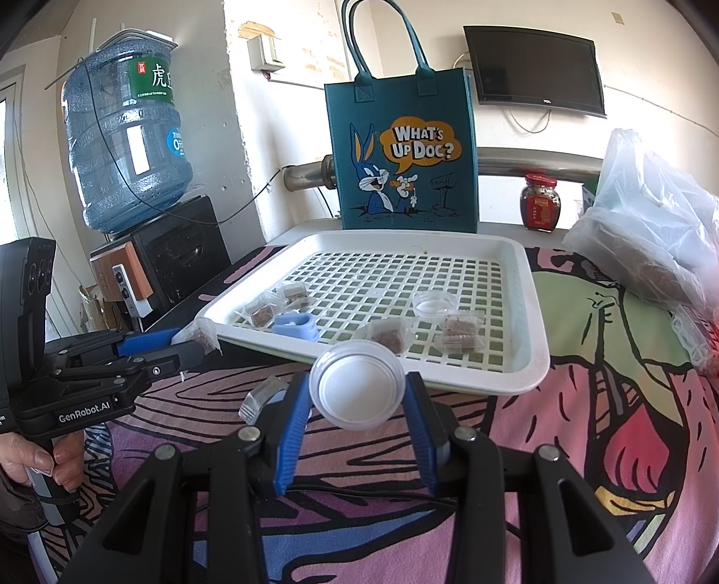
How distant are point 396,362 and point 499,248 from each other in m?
0.281

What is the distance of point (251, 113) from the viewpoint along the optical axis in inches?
19.61

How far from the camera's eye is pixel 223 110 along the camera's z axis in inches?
18.34

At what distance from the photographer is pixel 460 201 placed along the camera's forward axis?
45.4cm

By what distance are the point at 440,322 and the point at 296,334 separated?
12.3cm

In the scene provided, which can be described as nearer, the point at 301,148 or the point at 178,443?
the point at 178,443

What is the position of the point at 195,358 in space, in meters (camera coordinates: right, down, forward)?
(-0.110, 0.043, 0.167)

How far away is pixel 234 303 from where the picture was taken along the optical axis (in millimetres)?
307

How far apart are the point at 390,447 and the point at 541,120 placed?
5.541 feet

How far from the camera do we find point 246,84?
0.463 metres

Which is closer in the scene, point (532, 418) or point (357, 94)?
point (532, 418)

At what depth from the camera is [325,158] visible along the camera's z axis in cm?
58.4

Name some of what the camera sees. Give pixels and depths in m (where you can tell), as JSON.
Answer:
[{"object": "red-lidded glass jar", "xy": [542, 201]}, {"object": "black dispenser cabinet", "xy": [173, 259], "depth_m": 0.452}, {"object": "round white plastic lid", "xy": [356, 386], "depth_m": 0.117}, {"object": "translucent plastic bag", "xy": [662, 231]}, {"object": "large blue water bottle", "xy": [126, 142]}, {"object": "teal felt tote bag", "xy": [403, 151], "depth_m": 0.460}]

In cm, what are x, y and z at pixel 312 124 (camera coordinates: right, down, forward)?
(-13.1, -47.7, 71.6)

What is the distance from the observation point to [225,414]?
196 mm

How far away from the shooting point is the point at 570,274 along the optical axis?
0.302m

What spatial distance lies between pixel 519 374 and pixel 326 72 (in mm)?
1003

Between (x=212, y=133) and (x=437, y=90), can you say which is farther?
(x=212, y=133)
